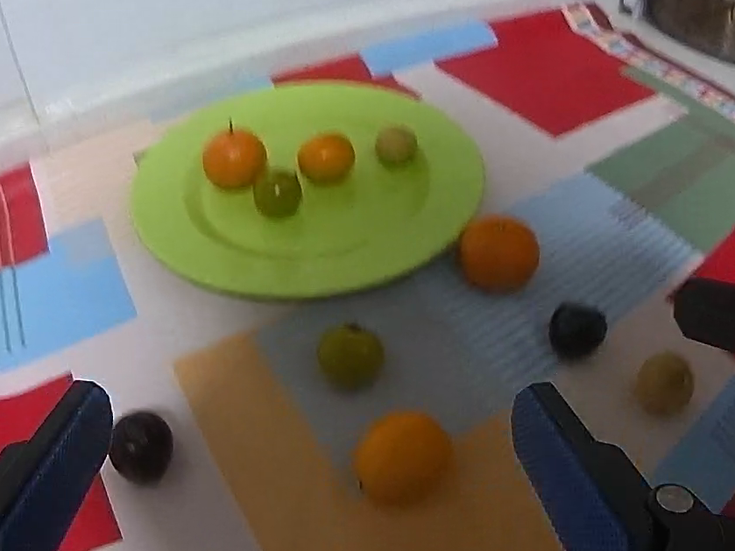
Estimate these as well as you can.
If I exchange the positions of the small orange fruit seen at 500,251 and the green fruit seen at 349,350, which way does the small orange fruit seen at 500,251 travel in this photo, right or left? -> Left.
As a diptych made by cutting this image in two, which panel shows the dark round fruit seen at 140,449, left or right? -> Left.
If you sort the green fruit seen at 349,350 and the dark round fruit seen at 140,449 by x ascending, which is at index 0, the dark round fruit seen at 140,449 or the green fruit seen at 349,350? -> The dark round fruit.
